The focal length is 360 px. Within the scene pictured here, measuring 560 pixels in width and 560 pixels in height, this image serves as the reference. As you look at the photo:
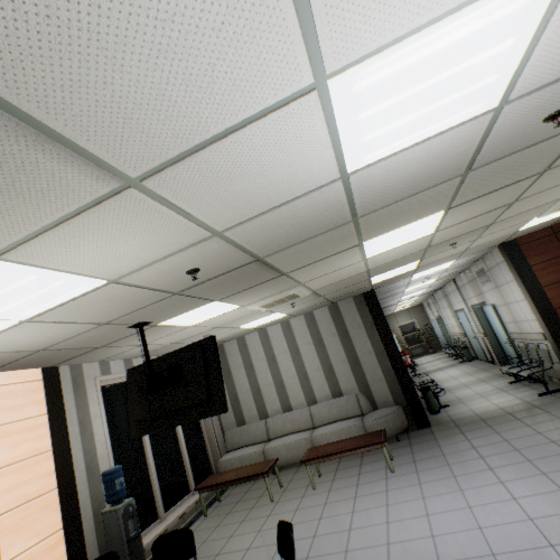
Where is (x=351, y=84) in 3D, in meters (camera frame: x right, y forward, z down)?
(0.31, 1.60, -0.88)

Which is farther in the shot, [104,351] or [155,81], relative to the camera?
[104,351]

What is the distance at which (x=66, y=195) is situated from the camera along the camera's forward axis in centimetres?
163

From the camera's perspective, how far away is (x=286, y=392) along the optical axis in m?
9.39

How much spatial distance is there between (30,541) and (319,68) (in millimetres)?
5972

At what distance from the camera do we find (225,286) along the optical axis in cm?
420

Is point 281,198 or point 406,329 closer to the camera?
point 281,198

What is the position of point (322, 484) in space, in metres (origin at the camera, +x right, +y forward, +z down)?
(0.75, 6.88, 3.77)

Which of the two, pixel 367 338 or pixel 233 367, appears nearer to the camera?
pixel 367 338

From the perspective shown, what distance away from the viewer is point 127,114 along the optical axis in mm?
1307

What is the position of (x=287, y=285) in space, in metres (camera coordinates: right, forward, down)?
(0.09, 5.28, 0.06)

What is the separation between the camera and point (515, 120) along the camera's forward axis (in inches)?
100

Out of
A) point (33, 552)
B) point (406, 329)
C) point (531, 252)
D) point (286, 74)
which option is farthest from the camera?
point (406, 329)

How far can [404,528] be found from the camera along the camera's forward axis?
4.58 metres

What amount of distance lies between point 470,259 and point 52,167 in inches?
399

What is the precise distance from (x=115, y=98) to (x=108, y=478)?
587 centimetres

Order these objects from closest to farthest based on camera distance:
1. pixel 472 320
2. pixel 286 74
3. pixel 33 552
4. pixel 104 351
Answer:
pixel 286 74 < pixel 33 552 < pixel 104 351 < pixel 472 320

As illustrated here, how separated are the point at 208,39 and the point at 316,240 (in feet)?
8.58

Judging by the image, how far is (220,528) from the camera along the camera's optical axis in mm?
6269

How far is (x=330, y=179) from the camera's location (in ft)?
8.02

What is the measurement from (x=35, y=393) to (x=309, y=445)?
5.68 meters

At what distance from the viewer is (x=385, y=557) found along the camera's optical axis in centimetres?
411

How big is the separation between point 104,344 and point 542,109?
546cm
